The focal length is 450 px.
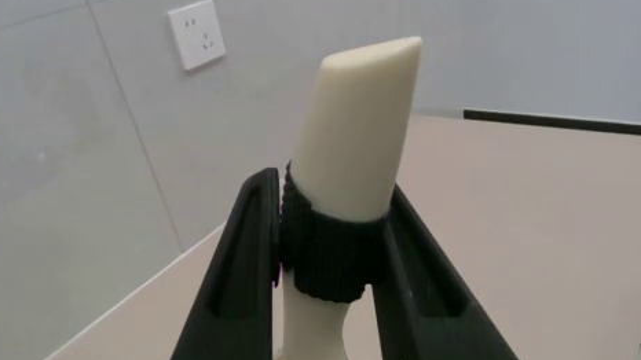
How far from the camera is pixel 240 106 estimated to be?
740 millimetres

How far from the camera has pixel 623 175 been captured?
74.0 centimetres

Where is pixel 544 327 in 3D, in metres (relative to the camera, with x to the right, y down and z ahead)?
(0.242, 0.161, 0.496)

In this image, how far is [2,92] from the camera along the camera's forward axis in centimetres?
46.0

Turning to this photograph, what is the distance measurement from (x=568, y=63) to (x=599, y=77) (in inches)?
4.51

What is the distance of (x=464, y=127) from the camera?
0.981 m

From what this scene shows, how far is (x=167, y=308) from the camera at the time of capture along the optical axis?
1.993 ft

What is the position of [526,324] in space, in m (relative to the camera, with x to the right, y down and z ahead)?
(0.225, 0.160, 0.502)

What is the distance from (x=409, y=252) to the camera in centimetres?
9.4

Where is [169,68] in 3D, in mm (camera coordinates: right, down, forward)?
(-208, -153, 618)

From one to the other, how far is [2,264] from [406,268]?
1.831ft

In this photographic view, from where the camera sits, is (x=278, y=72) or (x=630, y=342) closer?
(x=630, y=342)

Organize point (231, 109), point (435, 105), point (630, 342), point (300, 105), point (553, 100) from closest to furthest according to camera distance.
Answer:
point (630, 342)
point (231, 109)
point (300, 105)
point (435, 105)
point (553, 100)

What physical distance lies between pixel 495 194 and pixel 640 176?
8.49 inches

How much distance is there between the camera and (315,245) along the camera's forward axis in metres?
0.095

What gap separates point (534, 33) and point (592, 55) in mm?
206

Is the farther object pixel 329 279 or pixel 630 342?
pixel 630 342

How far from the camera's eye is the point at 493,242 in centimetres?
63.5

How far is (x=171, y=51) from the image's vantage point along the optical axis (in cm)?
61.5

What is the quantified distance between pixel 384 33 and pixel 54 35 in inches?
28.83

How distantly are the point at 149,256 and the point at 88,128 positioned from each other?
8.31 inches

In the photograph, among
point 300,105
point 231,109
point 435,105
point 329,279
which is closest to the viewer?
point 329,279

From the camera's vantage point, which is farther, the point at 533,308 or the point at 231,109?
the point at 231,109
